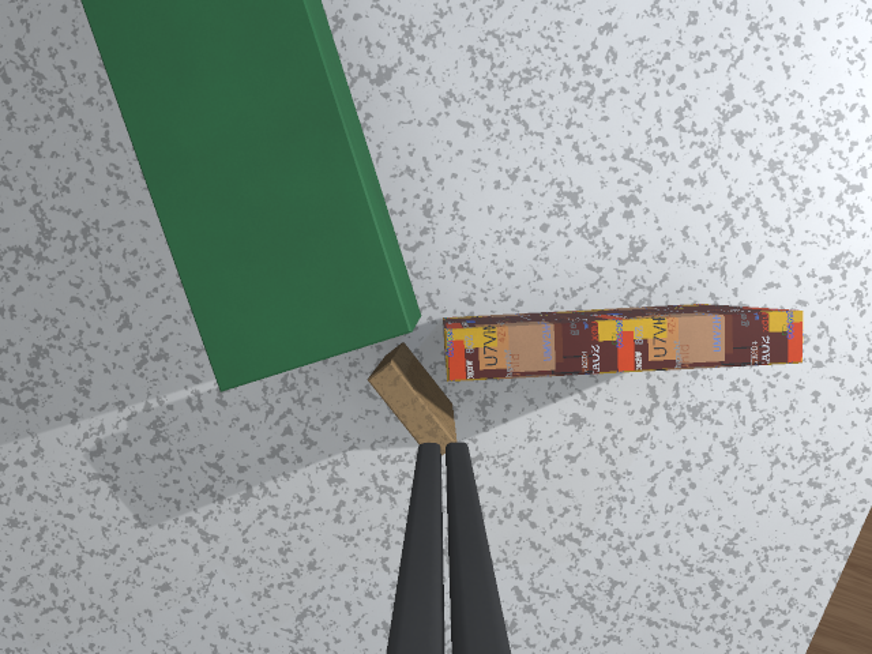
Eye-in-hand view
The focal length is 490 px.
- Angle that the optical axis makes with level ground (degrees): 85
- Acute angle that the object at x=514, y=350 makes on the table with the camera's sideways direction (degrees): 3
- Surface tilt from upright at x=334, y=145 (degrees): 90
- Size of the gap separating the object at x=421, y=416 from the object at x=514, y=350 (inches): 0.5
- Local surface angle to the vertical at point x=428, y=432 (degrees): 90
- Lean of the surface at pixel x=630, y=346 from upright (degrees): 90
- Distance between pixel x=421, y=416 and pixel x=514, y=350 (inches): 1.7
